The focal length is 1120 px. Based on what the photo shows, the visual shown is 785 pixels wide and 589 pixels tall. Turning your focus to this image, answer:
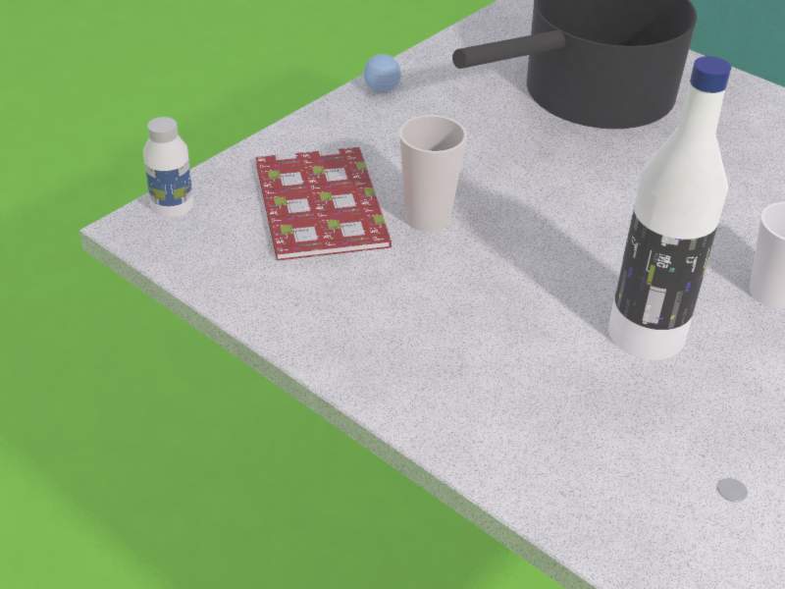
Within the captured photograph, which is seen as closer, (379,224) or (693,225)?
(693,225)

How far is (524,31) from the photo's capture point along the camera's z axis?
1569 mm

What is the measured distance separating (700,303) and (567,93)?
0.36 metres

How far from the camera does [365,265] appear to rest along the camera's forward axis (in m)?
1.18

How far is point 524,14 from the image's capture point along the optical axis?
1.61 metres

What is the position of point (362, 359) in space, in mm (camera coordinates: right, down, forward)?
(-29, 63, 1075)

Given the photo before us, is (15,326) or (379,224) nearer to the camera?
(379,224)

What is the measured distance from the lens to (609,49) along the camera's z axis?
1.32 m

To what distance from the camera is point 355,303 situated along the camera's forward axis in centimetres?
113.5

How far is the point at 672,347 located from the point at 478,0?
7.040 ft

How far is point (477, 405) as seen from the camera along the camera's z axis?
103.5 centimetres

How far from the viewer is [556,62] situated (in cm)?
136.3

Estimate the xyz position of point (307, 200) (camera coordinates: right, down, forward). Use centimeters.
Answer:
(-9.4, -10.4, 124.7)

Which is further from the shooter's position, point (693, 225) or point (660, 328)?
point (660, 328)

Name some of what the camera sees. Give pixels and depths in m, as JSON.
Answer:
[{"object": "ball", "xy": [382, 73], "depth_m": 1.404}]

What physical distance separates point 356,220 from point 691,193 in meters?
0.40

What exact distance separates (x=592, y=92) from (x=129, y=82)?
1605 mm

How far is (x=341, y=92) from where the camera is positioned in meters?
1.44
